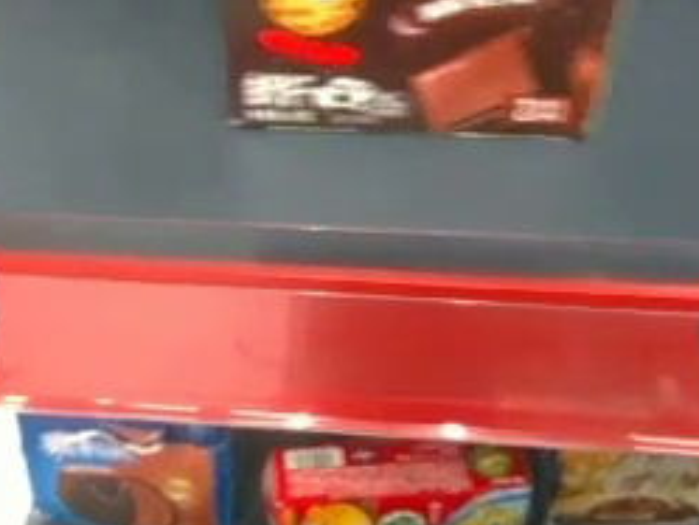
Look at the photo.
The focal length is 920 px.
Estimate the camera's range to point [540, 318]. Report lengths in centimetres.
20.9 centimetres
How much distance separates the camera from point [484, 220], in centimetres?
21.5 centimetres
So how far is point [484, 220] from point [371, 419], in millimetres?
54 millimetres
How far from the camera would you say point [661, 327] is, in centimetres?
20.9 centimetres
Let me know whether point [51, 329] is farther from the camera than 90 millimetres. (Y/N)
Y
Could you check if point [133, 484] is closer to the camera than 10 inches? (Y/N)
N
